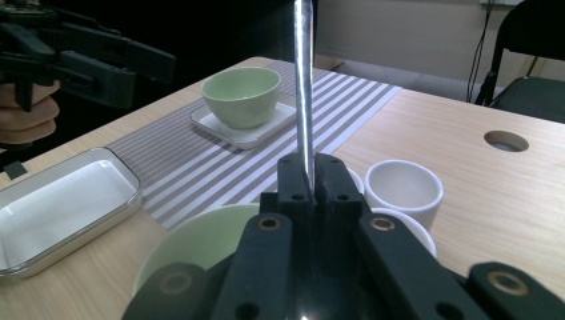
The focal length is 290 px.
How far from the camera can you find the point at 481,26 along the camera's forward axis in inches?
48.30

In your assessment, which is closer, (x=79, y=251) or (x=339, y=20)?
(x=79, y=251)

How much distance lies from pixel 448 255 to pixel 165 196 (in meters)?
0.310

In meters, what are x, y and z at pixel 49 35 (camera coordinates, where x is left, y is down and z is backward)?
(0.164, -0.088, -0.204)

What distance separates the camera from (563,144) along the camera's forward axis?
37.1 centimetres

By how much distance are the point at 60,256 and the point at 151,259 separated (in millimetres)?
176

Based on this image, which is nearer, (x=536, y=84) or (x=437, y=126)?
(x=437, y=126)

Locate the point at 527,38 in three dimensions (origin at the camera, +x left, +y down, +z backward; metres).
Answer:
(-0.609, -0.301, -0.714)

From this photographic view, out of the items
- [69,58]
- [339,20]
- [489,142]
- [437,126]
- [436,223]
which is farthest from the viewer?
[339,20]

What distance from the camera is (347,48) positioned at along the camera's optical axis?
172.6 centimetres

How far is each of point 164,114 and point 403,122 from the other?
0.406 metres

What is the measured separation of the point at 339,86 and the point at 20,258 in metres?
0.519

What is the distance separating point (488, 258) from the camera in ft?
0.848

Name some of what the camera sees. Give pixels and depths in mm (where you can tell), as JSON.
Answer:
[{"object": "thin metal utensil handle", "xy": [304, 80]}, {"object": "white tray", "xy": [63, 203], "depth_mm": 355}]

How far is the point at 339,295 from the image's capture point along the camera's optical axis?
0.076 metres

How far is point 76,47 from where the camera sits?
224mm

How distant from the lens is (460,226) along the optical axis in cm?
28.7

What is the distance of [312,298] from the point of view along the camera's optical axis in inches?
2.97
